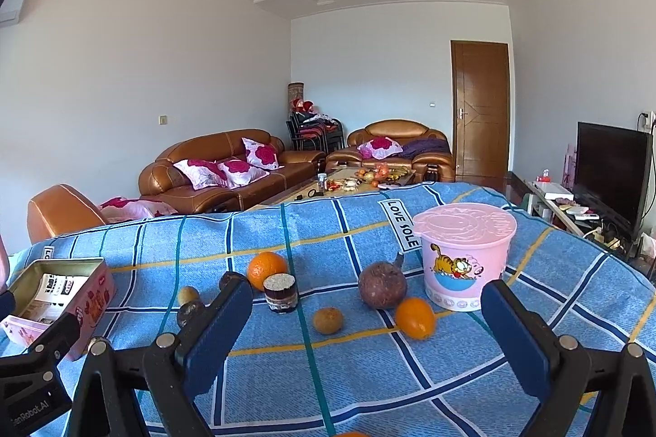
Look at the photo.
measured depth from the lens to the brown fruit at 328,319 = 23 centimeters.
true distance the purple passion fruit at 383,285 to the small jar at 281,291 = 10 centimeters.
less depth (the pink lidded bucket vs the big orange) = The pink lidded bucket.
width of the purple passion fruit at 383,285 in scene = 5 centimeters.
